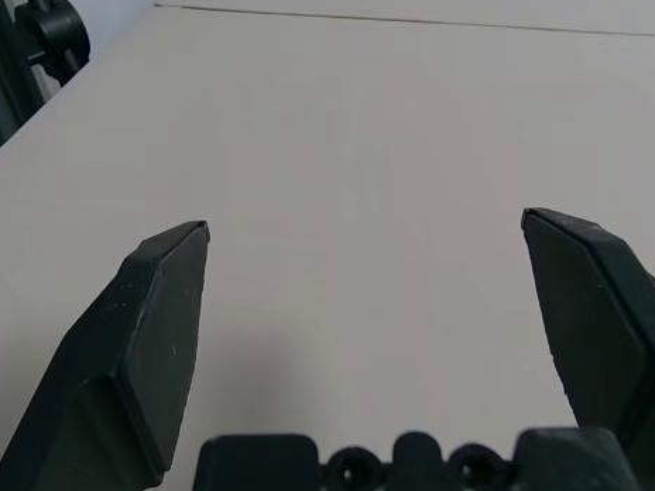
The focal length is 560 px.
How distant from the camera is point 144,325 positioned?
8.6 centimetres

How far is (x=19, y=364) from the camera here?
8.72 inches

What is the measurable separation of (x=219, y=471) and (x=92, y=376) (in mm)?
25

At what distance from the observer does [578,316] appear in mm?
97

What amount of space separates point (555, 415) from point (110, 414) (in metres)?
0.166

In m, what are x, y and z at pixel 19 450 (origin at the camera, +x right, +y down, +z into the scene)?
(-0.037, 0.025, 0.068)

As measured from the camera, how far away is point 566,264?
0.102 meters

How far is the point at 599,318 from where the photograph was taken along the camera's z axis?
3.54 inches

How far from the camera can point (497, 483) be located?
6.1 cm

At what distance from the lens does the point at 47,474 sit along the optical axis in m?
0.067

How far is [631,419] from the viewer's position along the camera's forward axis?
0.272 ft

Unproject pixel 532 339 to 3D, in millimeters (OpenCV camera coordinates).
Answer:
(83, 38, 225)

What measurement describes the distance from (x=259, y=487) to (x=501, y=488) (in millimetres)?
26

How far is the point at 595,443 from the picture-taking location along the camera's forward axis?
0.063m

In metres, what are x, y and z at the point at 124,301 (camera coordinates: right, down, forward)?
(-0.032, 0.009, 0.089)
